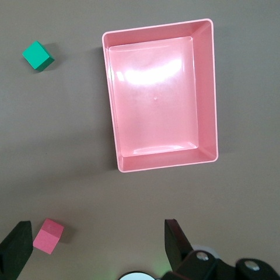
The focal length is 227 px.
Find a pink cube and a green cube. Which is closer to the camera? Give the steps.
Pink cube: at (49, 235), depth ≈ 62.9 cm
Green cube: at (37, 55), depth ≈ 54.2 cm
Compare the depths: 54.2 < 62.9
Answer: green cube
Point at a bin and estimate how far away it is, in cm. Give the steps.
Location: (205, 87)
Endpoints: (156, 26), (174, 166)
Size in pixels = √((174 - 156)² + (166 - 26)²) = 141 px
Actual size ≈ 32.8 cm
Depth = focal length × actual size / size in pixels = 227 × 32.8 / 141 = 52.8 cm
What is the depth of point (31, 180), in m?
0.66
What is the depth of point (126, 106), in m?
0.61
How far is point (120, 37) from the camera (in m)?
0.52
